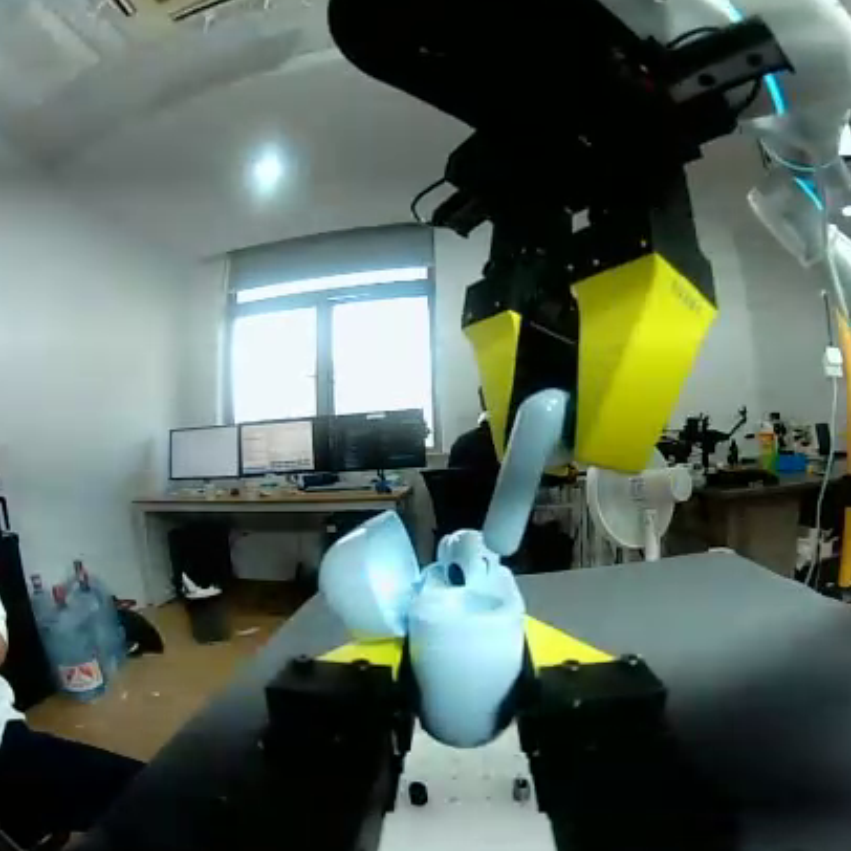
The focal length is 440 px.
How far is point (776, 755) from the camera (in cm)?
18.1
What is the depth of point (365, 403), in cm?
297.8
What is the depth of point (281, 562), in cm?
278.1
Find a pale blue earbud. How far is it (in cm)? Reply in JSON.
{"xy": [525, 464], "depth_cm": 8.2}
